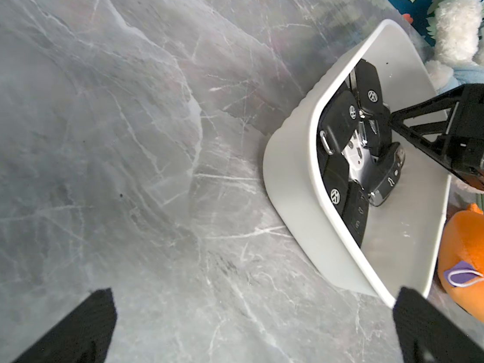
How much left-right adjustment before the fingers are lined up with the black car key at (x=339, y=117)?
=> 0.069 m right
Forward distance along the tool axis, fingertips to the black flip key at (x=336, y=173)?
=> 0.153 m
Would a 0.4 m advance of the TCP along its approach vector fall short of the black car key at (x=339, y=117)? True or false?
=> False
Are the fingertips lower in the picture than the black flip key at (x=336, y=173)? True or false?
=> True
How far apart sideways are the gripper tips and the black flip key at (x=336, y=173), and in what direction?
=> 0.067 m right
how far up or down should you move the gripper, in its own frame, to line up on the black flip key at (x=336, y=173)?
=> 0.054 m down
